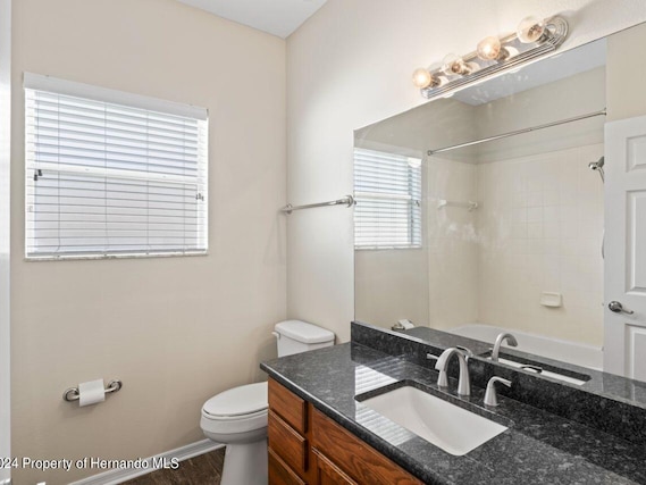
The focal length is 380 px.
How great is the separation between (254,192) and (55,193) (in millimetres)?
1066

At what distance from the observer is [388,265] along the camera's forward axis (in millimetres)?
1880

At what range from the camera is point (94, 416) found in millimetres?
2048

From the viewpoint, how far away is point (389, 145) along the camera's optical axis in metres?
1.84

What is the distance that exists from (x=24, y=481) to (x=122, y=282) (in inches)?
40.1

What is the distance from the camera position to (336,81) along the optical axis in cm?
217

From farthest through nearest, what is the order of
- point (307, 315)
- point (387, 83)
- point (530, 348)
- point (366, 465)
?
point (307, 315) → point (387, 83) → point (530, 348) → point (366, 465)

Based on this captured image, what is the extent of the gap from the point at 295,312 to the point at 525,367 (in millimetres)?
1589

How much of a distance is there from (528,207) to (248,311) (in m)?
1.82

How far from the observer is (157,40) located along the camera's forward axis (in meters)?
2.21

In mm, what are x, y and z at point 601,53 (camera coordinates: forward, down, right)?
(1079, -554, 818)

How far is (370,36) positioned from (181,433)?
2465mm

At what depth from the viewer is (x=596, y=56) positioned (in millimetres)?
1092

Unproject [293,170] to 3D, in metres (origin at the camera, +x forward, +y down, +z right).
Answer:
(2.59, -0.49, -0.20)

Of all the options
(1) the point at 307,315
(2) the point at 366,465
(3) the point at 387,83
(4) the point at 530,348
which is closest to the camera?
(2) the point at 366,465

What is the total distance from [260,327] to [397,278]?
115 centimetres

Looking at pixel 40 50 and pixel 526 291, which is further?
pixel 40 50

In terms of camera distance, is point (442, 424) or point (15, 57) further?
point (15, 57)

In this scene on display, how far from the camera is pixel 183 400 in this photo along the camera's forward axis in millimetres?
2303

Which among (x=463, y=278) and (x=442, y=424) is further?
(x=463, y=278)

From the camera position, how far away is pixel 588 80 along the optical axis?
111 centimetres

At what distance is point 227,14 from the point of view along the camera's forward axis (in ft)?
7.74

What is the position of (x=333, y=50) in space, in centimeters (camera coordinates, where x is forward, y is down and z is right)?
(219, -111, 6)
